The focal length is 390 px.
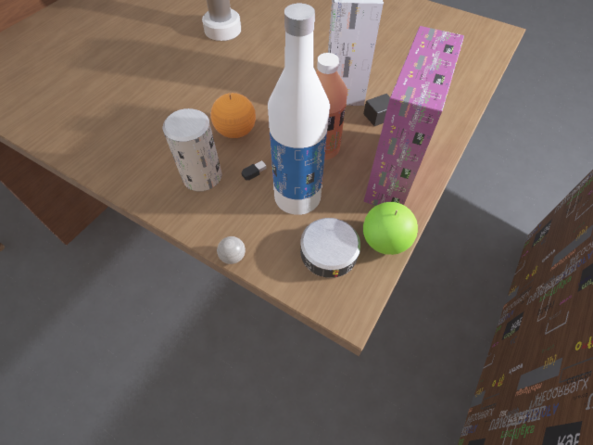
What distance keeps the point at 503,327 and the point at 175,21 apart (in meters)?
1.197

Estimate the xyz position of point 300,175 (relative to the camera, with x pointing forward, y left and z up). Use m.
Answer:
(0.531, -0.006, 0.064)

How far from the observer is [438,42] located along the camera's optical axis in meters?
0.512

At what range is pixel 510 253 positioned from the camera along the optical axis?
4.334 ft

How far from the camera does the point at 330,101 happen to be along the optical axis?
0.571 metres

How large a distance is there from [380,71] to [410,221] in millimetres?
420

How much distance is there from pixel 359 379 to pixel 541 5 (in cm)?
233.7

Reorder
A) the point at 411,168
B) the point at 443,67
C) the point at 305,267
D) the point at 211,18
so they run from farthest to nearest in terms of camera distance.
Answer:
the point at 211,18
the point at 305,267
the point at 411,168
the point at 443,67

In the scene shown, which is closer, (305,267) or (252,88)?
(305,267)

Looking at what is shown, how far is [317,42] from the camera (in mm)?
865

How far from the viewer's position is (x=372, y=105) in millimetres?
703

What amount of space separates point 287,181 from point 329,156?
152 millimetres

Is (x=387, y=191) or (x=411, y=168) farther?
(x=387, y=191)

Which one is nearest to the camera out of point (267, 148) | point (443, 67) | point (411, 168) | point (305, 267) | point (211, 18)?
point (443, 67)

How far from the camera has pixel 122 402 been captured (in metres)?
1.064

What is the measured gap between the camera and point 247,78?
795 millimetres

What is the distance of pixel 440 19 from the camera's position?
3.010 feet

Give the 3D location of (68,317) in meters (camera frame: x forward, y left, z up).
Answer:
(1.194, 0.707, -0.294)

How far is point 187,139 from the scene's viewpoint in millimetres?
536

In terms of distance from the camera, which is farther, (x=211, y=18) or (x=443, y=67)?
(x=211, y=18)

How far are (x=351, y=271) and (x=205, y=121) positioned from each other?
30.0 cm

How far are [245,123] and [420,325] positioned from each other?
85.4 centimetres

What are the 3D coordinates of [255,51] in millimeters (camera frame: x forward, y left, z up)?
(845, 90, 374)
